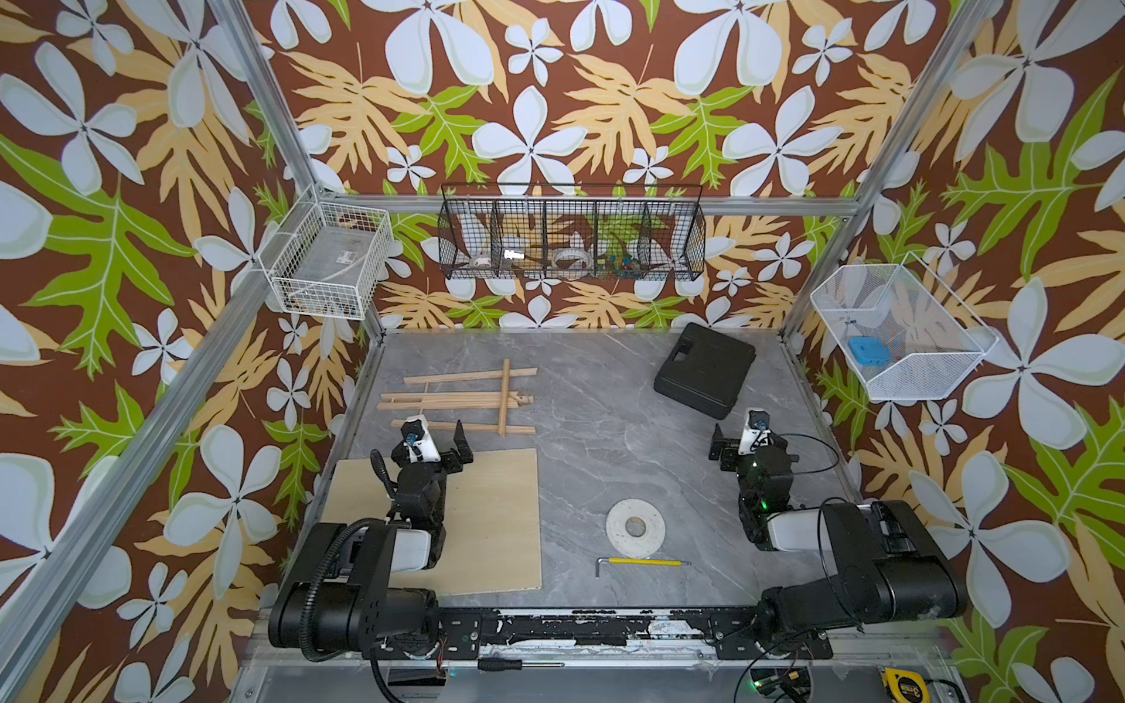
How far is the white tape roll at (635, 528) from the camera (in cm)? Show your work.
Physical size ~ 12.3 cm
Opposite edges: (614, 548), (656, 507)
Size in the image = sqrt((656 - 614)**2 + (548 - 507)**2) = 59 px
Focal length ~ 430 px
Distance = focal length * physical size / size in the image = 430 * 12.3 / 59 = 89.6 cm
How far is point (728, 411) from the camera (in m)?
1.023
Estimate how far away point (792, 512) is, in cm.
64.0
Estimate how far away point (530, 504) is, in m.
0.912
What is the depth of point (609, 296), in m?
1.176
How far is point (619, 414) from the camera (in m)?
1.057
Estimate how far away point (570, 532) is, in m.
0.878
